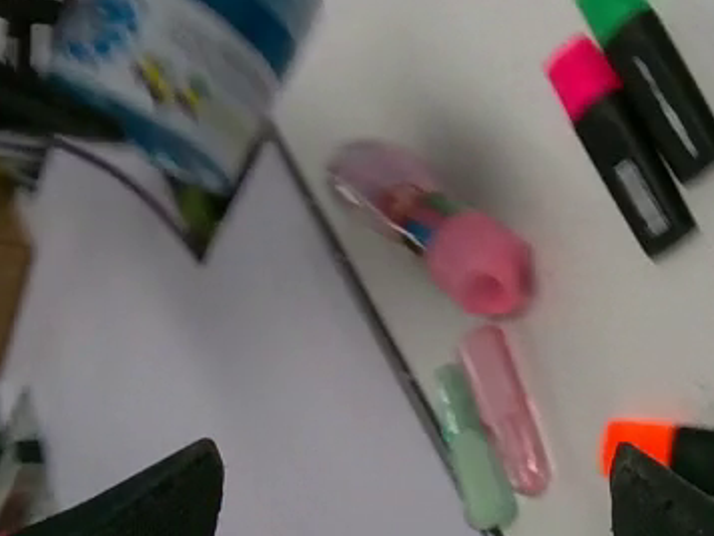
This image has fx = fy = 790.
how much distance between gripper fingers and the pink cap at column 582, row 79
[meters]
0.250 m

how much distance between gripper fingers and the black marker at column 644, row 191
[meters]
0.215 m

